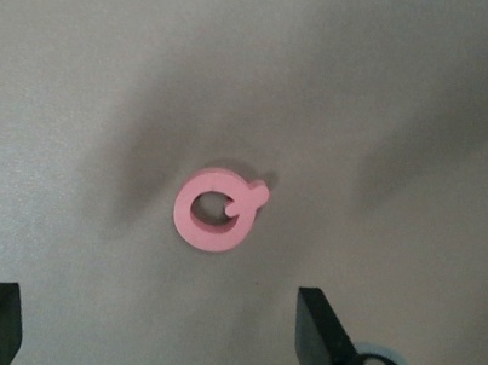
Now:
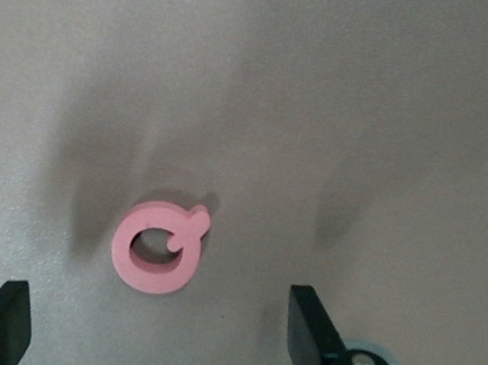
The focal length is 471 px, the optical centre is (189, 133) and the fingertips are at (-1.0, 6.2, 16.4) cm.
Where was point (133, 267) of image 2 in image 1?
[191, 224]
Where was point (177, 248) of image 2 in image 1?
[234, 214]
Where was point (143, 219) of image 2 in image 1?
[208, 182]
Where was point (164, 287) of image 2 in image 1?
[216, 245]
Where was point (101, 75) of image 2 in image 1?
[192, 44]
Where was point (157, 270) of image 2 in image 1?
[212, 230]
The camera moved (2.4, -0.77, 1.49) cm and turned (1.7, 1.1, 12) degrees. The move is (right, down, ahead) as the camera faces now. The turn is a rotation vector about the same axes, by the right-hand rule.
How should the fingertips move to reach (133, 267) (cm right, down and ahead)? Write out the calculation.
In image 1: (191, 224)
Lens distortion: small
Without the rotation = (191, 224) rotated by (-1.7, -1.1, -12) degrees = (202, 237)
Shift in x = 202 - 133 = 69 px
Pixels from centre = 202 - 189 = 13 px
Depth = (focal length * move right - pixels from centre * move ahead) / shift = (471 * 2.4 - 13 * 1.49) / 69 = (1130.4 - 19.37) / 69 = 1111.03 / 69 = 16.1 cm
Right of the camera = (x - centre x) * depth / focal length = (133 - 189) * 16.1 / 471 = -1.9 cm
Down from the camera = (y - centre y) * depth / focal length = (267 - 133) * 16.1 / 471 = 4.6 cm
Offset = (right, down, depth) - fingertips = (-1.9, 4.6, 16.1) - (-1.0, 6.2, 16.4) = (-0.9, -1.6, -0.3) cm
Would the fingertips close on that exact spot? maybe
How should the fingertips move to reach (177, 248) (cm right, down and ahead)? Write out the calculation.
In image 1: (234, 214)
Lens distortion: small
Without the rotation = (234, 214) rotated by (-1.7, -1.1, -12) degrees = (243, 218)
Shift in x = 243 - 177 = 66 px
Pixels from centre = 243 - 189 = 54 px
Depth = (focal length * move right - pixels from centre * move ahead) / shift = (471 * 2.4 - 54 * 1.49) / 66 = (1130.4 - 80.46) / 66 = 1049.94 / 66 = 15.9 cm
Right of the camera = (x - centre x) * depth / focal length = (177 - 189) * 15.9 / 471 = -0.4 cm
Down from the camera = (y - centre y) * depth / focal length = (248 - 133) * 15.9 / 471 = 3.9 cm
Offset = (right, down, depth) - fingertips = (-0.4, 3.9, 15.9) - (-1.0, 6.2, 16.4) = (0.6, -2.3, -0.5) cm
Would the fingertips close on that exact spot? no
